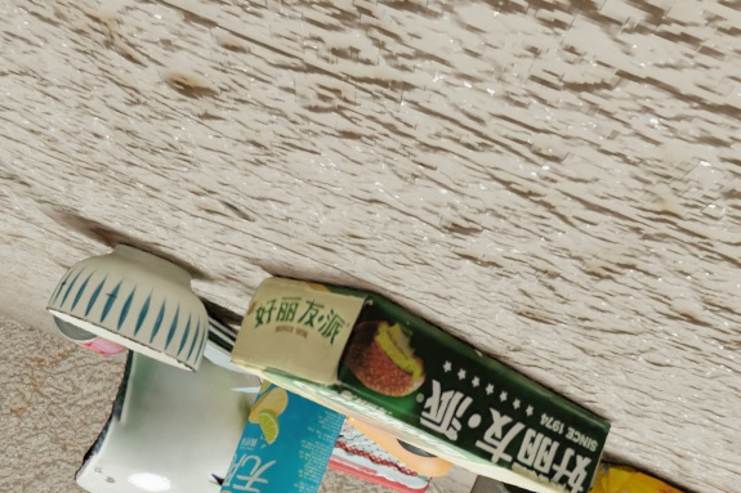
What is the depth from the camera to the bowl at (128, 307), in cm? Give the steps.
Edge pixels: (51, 293), (207, 336)
Real span across the view ≈ 11.8 cm
Apparent span = √((207 − 51)² + (336 − 293)²) = 162 px
Focal length ≈ 1180 px
Distance = focal length × real span / apparent span = 1180 × 11.8 / 162 = 86.0 cm
